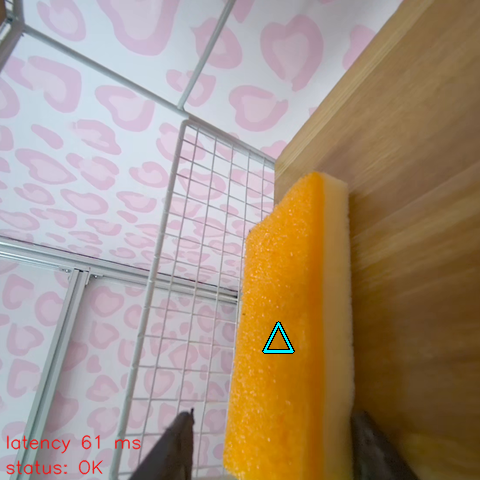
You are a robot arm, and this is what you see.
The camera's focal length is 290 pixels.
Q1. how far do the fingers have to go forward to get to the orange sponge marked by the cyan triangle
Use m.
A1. About 0.034 m, forward only.

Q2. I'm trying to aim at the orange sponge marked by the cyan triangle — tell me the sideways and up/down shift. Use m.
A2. It needs 0.005 m right and 0.006 m up.

